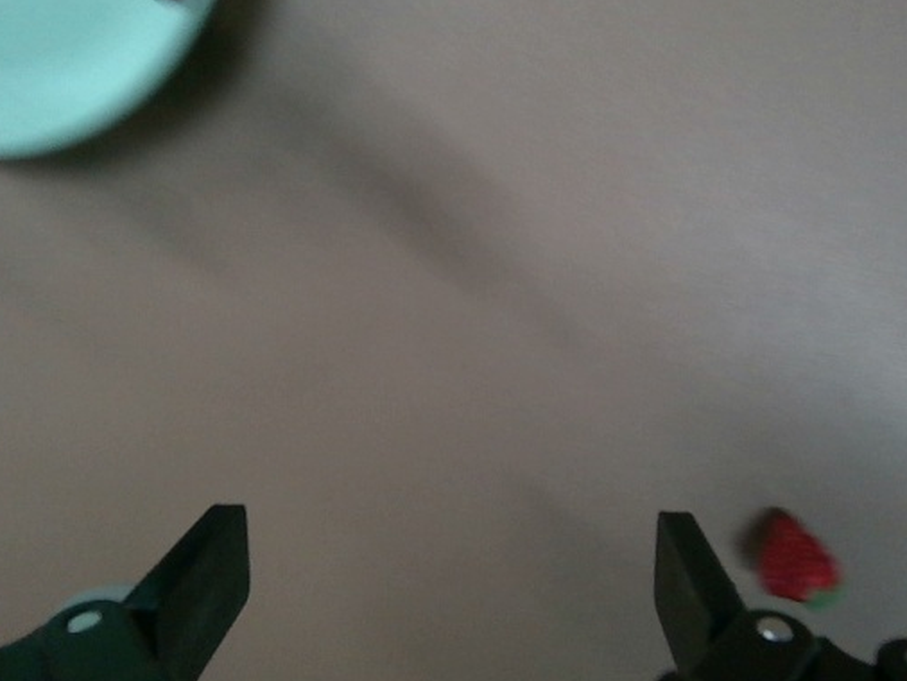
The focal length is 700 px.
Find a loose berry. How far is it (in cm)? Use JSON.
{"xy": [793, 556], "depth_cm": 28.0}
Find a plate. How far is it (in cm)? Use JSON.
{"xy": [6, 45], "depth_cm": 25.1}
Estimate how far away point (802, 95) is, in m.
0.251
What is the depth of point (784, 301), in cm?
27.3
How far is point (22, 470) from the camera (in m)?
0.308
